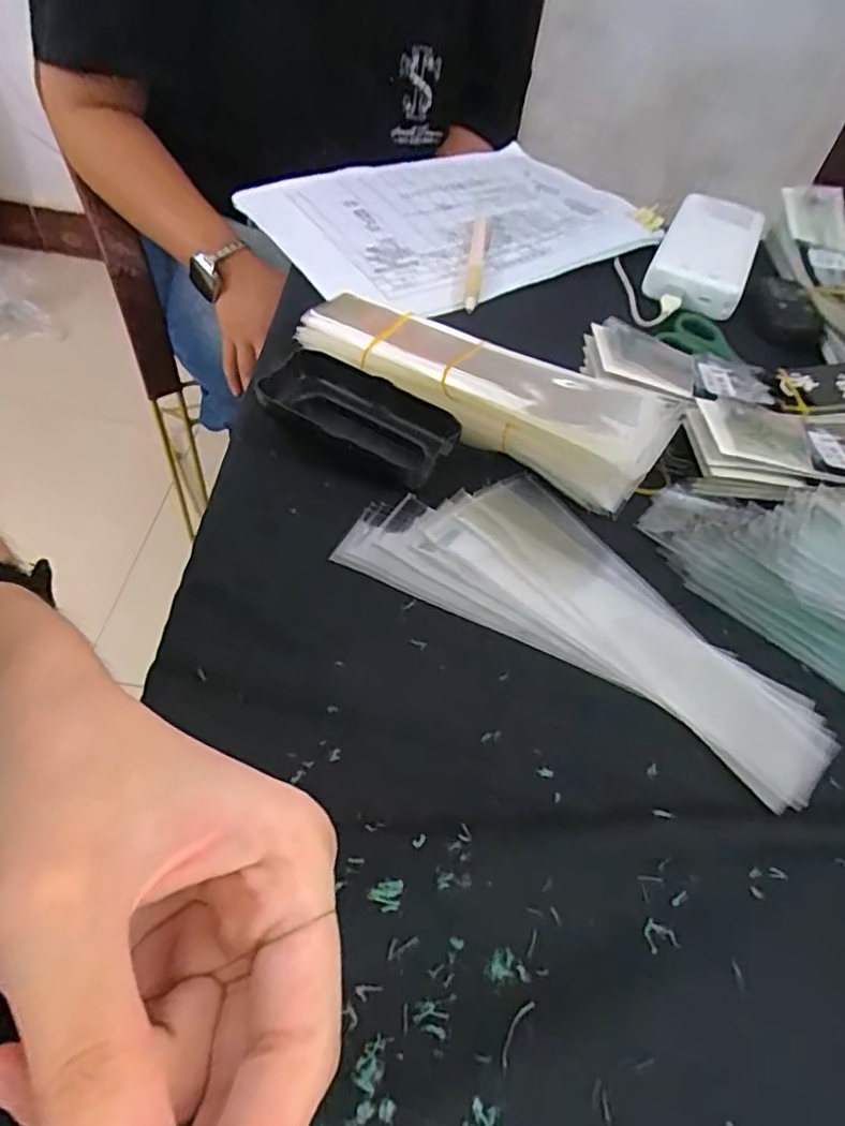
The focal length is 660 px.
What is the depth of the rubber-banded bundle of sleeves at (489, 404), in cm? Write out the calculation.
Edges: (295, 337), (659, 458)
True size ≈ 21.3 cm
Size in the image = √((659 − 295)² + (458 − 337)²) = 384 px
Depth = focal length × true size ÷ size in the image = 660 × 21.3 ÷ 384 = 36.6 cm
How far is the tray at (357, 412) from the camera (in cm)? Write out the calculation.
Edges: (265, 375), (439, 463)
True size ≈ 10.9 cm
Size in the image = √((439 − 265)² + (463 − 375)²) = 195 px
Depth = focal length × true size ÷ size in the image = 660 × 10.9 ÷ 195 = 36.9 cm
